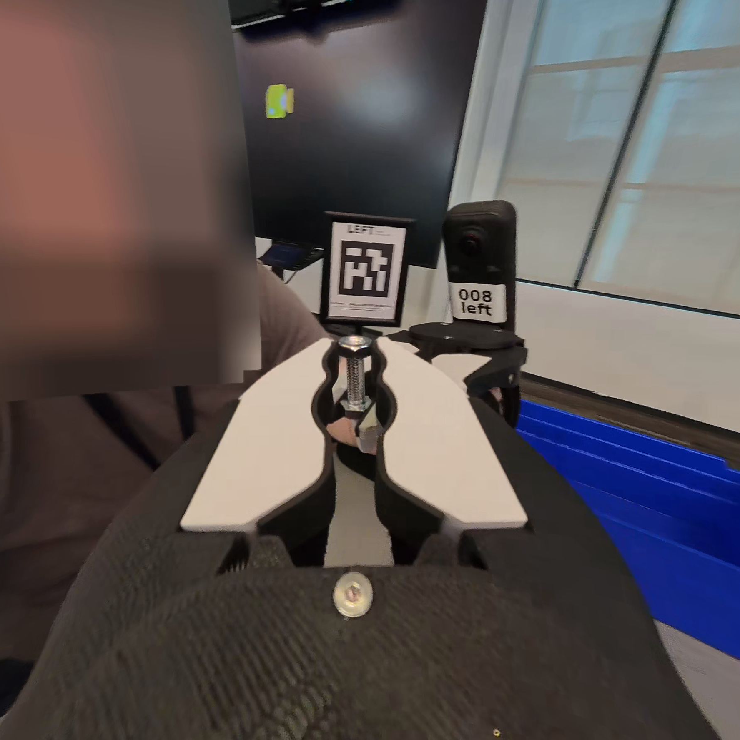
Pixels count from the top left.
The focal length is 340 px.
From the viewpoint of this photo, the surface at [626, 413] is 245.9 centimeters away.
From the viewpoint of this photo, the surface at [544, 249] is 256.1 centimeters away.
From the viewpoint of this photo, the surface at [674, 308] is 225.9 centimeters away.
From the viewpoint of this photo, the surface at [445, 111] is 124.4 centimeters away.
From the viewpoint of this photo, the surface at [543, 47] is 220.8 centimeters away.
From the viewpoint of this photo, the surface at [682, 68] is 196.1 centimeters away.
